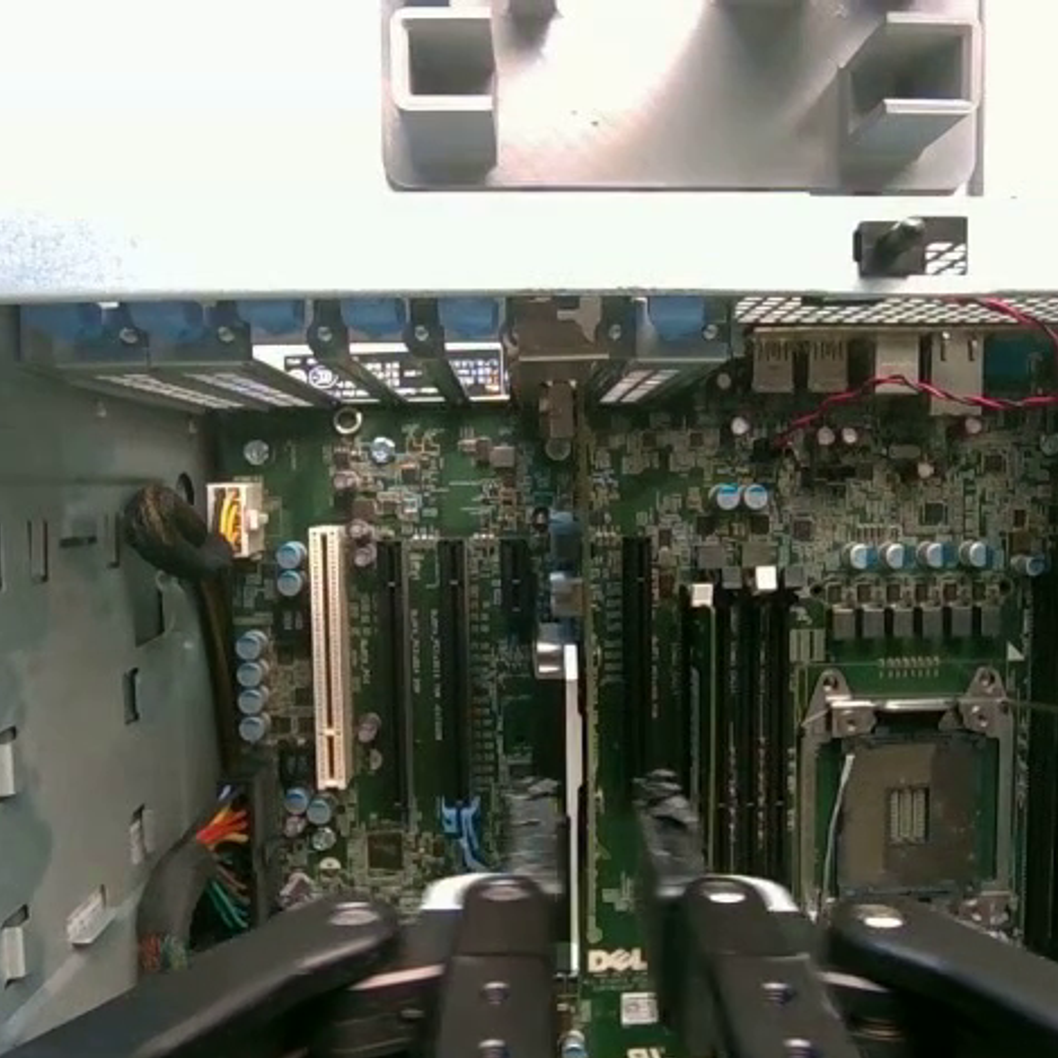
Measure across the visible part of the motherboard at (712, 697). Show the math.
True size ≈ 26.8 cm
Endpoints: (279, 766), (1047, 644)
Apparent size = √((1047 − 279)² + (766 − 644)²) = 778 px
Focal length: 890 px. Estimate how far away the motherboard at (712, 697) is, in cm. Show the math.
Depth = focal length × true size ÷ apparent size = 890 × 26.8 ÷ 778 = 30.7 cm
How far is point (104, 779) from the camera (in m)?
0.224
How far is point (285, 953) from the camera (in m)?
0.091
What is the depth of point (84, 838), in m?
0.213
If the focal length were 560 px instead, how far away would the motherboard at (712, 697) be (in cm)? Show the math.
Depth = focal length × true size ÷ apparent size = 560 × 26.8 ÷ 778 = 19.3 cm
